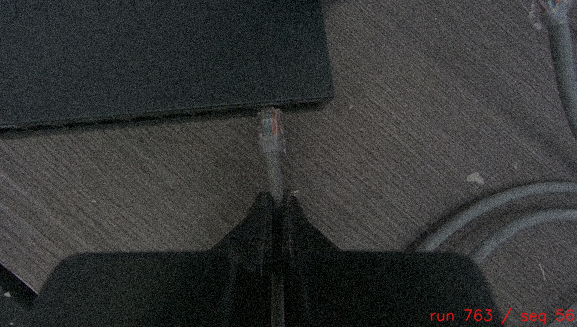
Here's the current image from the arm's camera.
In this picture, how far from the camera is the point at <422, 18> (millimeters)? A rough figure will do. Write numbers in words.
one hundred seventy-four millimetres
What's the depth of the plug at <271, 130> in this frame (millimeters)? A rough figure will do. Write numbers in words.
one hundred twenty-eight millimetres
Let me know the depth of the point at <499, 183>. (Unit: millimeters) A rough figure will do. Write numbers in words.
one hundred sixty-nine millimetres
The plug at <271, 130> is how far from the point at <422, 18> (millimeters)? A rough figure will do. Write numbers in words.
one hundred twenty-three millimetres
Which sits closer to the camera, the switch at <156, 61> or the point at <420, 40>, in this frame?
the switch at <156, 61>
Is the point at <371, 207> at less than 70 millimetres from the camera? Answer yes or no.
no
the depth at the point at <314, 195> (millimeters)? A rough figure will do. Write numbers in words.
one hundred fifty-five millimetres
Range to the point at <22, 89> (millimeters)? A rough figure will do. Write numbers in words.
one hundred twenty millimetres
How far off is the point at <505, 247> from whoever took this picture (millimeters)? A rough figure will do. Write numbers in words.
one hundred sixty-five millimetres
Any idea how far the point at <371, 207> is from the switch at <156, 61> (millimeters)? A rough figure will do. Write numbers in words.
one hundred twenty-six millimetres
